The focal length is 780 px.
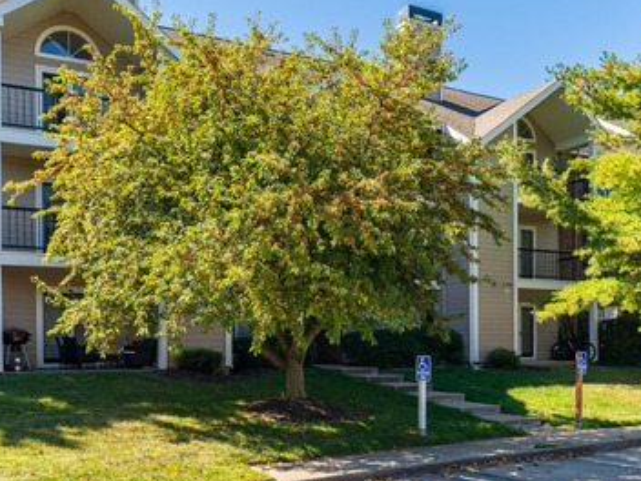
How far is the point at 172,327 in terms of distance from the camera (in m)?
11.4

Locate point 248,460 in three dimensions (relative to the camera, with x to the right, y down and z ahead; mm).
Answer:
(-1001, 3055, 10931)

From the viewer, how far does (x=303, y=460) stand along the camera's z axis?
11287 millimetres

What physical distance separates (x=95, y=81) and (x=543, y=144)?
1789 cm

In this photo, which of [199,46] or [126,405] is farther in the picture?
[126,405]

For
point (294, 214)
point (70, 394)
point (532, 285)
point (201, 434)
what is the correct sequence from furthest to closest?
point (532, 285) > point (70, 394) > point (201, 434) > point (294, 214)

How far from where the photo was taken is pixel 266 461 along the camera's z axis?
1098 centimetres

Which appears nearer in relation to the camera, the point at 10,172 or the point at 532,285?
the point at 10,172

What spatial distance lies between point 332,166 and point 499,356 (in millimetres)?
13528

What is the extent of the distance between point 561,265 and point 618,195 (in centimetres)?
661

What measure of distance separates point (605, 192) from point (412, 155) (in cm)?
1596

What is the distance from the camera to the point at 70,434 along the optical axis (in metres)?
11.6

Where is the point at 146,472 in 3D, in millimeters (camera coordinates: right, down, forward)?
(-2179, 2909, 9854)

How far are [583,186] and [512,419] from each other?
13.7 m

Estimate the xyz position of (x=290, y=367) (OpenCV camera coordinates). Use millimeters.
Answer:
(-549, 2315, 14358)

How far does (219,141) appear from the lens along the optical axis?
462 inches

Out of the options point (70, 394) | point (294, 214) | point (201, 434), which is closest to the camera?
point (294, 214)

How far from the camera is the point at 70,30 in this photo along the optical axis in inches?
790

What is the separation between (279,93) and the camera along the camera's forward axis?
11.8 metres

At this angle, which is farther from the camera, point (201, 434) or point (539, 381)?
point (539, 381)

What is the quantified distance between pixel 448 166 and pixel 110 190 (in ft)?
16.9

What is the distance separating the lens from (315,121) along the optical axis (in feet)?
37.0

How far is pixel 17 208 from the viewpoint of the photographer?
18008 mm
